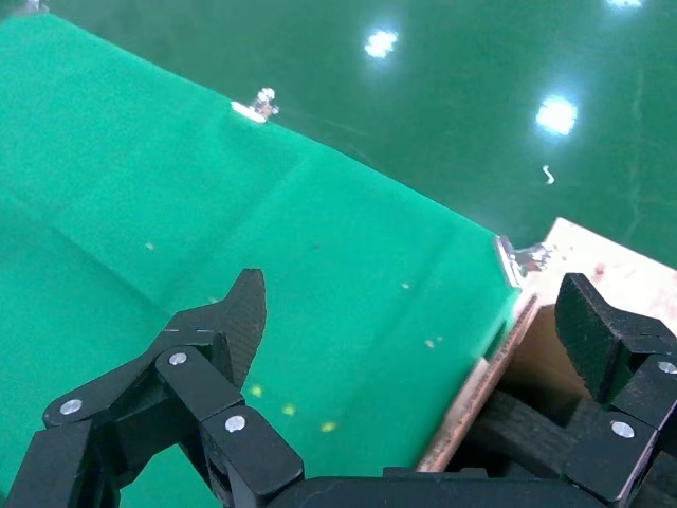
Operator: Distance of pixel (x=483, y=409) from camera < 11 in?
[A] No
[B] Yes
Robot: [A] No
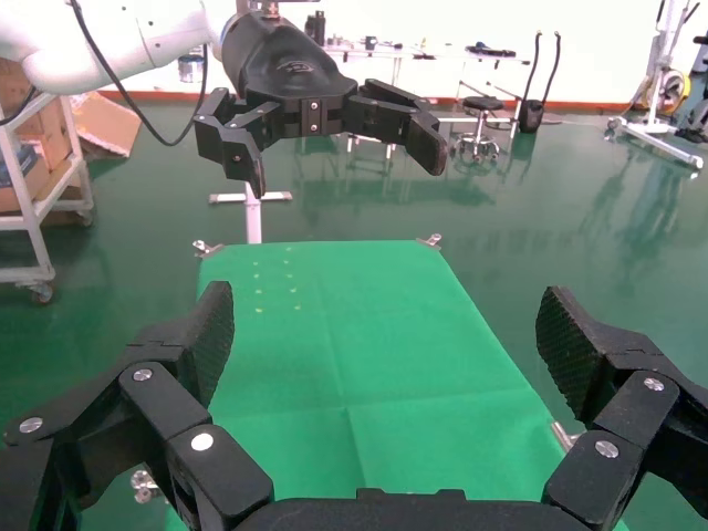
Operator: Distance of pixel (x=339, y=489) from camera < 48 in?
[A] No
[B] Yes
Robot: [B] Yes
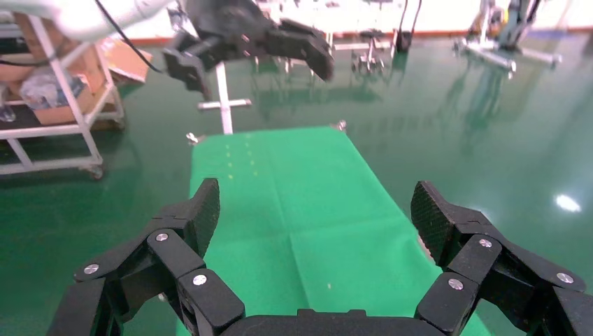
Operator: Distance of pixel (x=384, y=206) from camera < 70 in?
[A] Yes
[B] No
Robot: [A] Yes
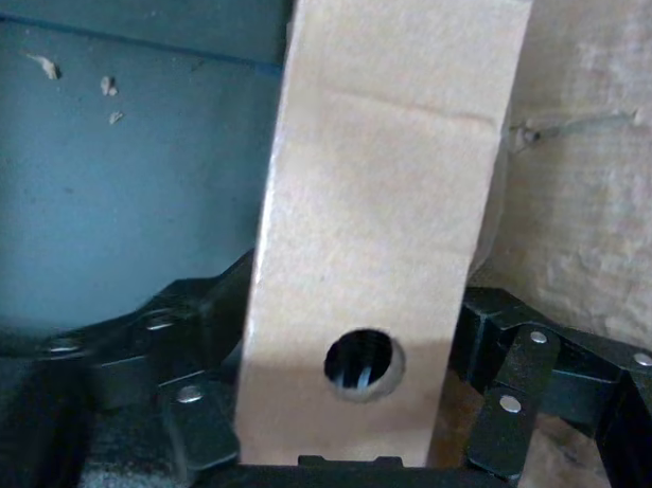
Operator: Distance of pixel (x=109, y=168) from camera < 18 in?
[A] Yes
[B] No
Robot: [A] Yes
